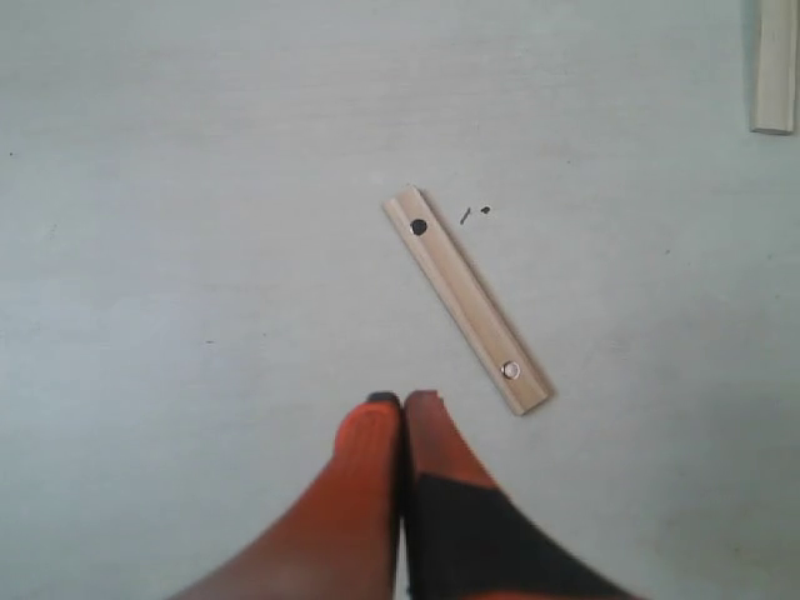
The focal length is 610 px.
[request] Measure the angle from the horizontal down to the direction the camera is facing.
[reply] 82°
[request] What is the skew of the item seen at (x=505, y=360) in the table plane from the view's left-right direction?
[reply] 58°
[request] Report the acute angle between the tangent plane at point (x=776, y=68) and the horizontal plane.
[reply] 9°
